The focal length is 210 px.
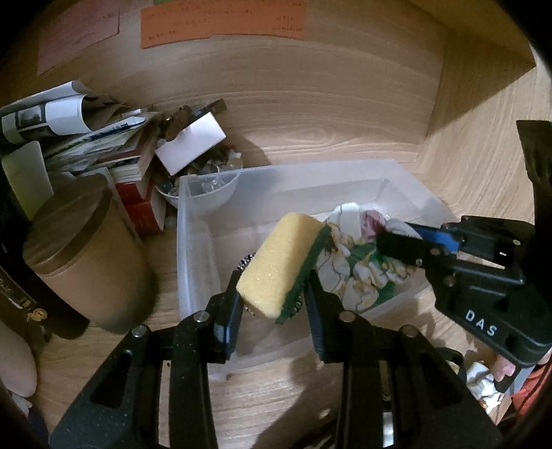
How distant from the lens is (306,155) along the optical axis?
0.329 metres

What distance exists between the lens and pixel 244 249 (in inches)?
8.55

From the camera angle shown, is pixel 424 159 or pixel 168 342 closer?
pixel 168 342

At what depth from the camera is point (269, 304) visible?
0.089 meters

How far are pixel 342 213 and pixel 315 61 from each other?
22.5 centimetres

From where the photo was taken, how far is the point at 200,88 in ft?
0.693

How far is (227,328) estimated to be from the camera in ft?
0.233

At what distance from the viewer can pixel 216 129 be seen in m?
0.195

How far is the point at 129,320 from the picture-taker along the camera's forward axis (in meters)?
0.130

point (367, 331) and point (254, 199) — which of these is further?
point (254, 199)

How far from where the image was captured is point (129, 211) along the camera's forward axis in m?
0.177

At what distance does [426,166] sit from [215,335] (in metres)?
0.509

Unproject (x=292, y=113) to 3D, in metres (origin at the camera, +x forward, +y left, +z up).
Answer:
(0.275, -0.022, 0.159)

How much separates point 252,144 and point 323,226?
0.698ft

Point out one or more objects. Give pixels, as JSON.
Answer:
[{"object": "crumpled floral cloth", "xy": [355, 255]}, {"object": "brown cylindrical container", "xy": [82, 255]}, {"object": "clear plastic bin", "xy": [193, 241]}]

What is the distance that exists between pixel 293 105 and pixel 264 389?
12.77 inches

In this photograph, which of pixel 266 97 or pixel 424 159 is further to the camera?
pixel 424 159

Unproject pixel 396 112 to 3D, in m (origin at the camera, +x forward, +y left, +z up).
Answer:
(0.318, -0.227, 0.212)
